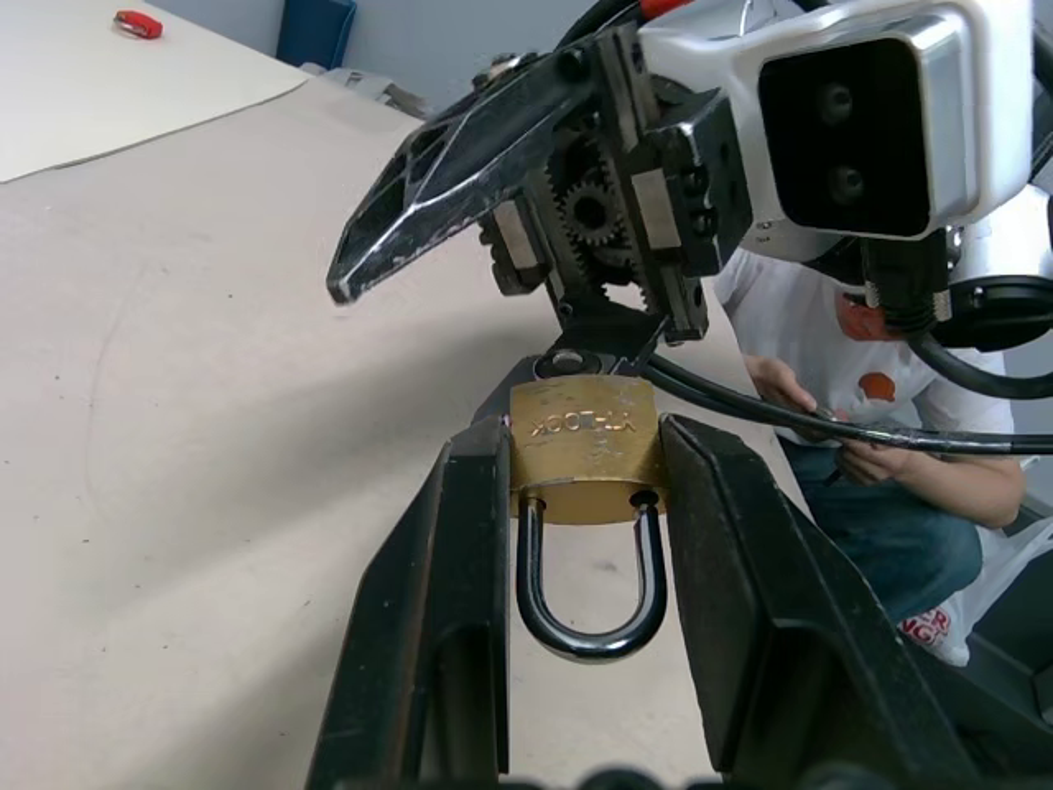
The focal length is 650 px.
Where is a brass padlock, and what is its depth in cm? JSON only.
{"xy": [586, 445], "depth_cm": 9.6}
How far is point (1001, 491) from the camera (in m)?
0.903
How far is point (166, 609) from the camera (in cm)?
15.4
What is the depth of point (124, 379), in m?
0.209
